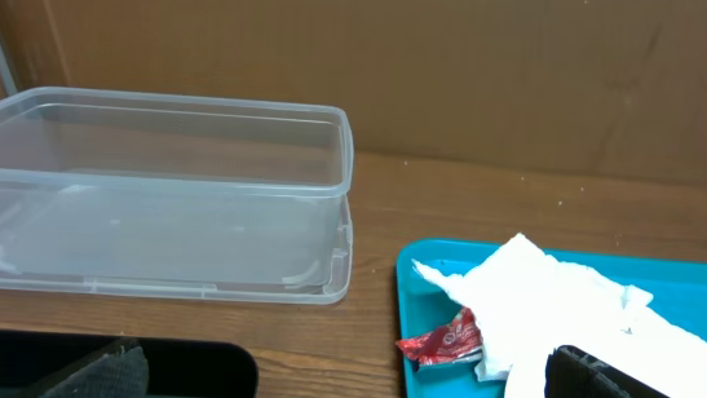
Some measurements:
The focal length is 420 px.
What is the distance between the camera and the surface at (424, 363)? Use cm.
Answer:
About 27.3 centimetres
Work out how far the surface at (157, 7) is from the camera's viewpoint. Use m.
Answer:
About 0.563 metres
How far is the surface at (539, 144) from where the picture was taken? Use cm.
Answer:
About 60.3 centimetres
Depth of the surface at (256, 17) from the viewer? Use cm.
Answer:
About 55.5 centimetres
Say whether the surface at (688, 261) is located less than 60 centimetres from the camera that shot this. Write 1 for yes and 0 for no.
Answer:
1
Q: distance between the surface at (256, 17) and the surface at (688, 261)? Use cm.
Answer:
About 58.1 centimetres
